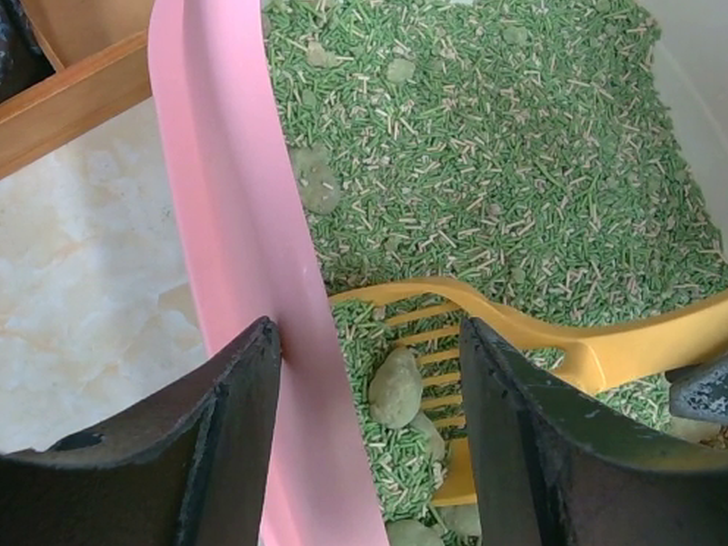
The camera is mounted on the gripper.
Need the farther of pixel (x=402, y=256) and pixel (x=697, y=363) from the camera. Answer in a sentence.
Pixel (x=402, y=256) is further.
Give me the depth of pixel (x=341, y=84). Answer in a sentence.
The depth is 274 mm.
Please report the distance between the lens and pixel (x=376, y=5). Tell me briefly.
Close to 281 mm.
What is the direct line distance between pixel (x=253, y=237) and pixel (x=402, y=256)? Answer in a sentence.
I get 130 mm.
Which one is farther, camera-wise: pixel (x=65, y=254) or pixel (x=210, y=388)? Tell me briefly.
Farther: pixel (x=65, y=254)
Does pixel (x=253, y=237) sit beyond the 300 mm mark from the camera? Return a boolean.
False
